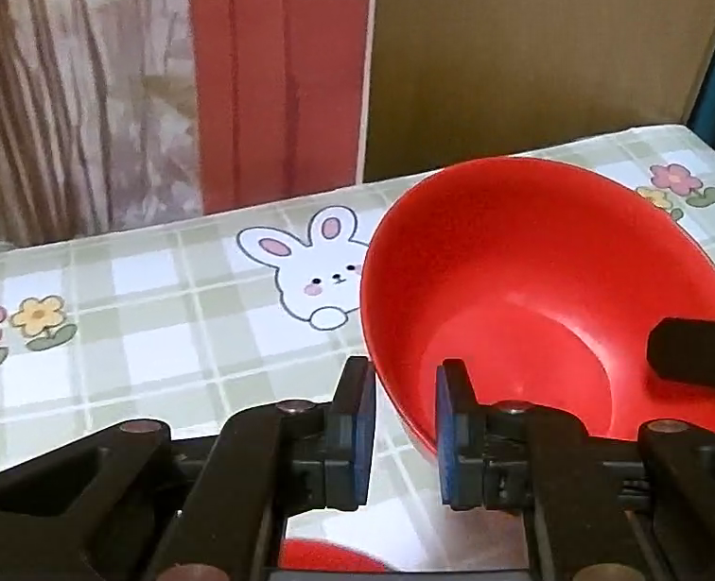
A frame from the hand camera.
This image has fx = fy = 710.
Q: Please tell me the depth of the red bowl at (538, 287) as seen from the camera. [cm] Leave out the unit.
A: 22.9
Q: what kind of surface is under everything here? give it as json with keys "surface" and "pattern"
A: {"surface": "covered table", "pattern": "pale green and white checks with cartoon prints"}
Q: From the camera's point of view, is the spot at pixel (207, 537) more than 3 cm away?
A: Yes
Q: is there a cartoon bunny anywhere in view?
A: yes, there's a white cartoon bunny with pink cheeks.
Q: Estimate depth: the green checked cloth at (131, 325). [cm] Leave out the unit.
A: 35.4
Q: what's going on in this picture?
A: a black robot gripper is at the rim of a tilted red bowl above a table with a cute printed cover.
